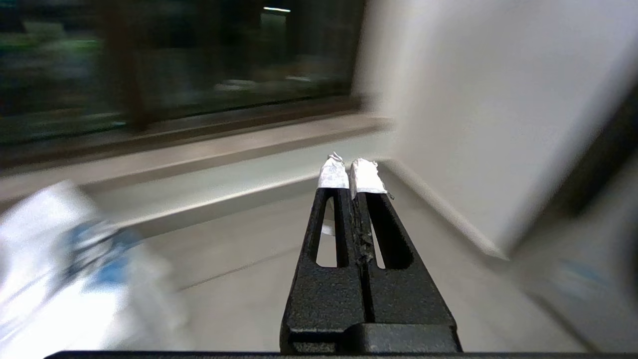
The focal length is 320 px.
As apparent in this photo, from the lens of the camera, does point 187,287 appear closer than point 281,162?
Yes

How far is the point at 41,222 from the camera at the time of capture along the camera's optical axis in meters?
0.625

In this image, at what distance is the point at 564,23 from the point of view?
69.1cm

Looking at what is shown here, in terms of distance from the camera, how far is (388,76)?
1099 mm

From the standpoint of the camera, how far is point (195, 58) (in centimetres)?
88.4

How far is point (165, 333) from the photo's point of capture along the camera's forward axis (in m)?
0.632

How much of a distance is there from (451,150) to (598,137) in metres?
0.402

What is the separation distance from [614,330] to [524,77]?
2.216 ft

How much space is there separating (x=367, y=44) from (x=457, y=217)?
0.669m

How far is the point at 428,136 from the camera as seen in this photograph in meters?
1.132

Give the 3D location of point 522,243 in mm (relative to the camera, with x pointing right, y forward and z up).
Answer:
(591, 938, -190)

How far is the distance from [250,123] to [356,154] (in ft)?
1.432

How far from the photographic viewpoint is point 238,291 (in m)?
0.913

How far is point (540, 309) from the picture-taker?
37.17 inches

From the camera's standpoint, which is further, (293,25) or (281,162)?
(281,162)

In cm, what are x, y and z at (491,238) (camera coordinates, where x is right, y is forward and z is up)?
(54.4, 102.6, -19.1)

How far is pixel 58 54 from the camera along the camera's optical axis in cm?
74.9

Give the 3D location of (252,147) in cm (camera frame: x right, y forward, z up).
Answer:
(-21.0, 100.3, 9.5)

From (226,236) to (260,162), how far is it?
263 millimetres

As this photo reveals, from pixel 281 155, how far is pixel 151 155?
389 millimetres
